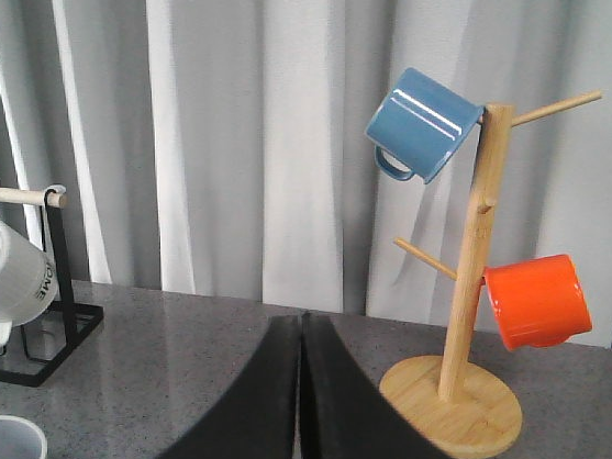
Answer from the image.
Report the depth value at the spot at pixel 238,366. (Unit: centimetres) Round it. 57 centimetres.
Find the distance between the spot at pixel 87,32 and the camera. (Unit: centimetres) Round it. 60 centimetres.
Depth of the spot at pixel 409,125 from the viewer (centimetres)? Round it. 41 centimetres.
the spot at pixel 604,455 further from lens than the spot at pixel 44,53 No.
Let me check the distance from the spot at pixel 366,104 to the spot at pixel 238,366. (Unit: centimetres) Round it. 32 centimetres.
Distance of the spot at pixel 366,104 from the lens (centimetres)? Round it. 60 centimetres.
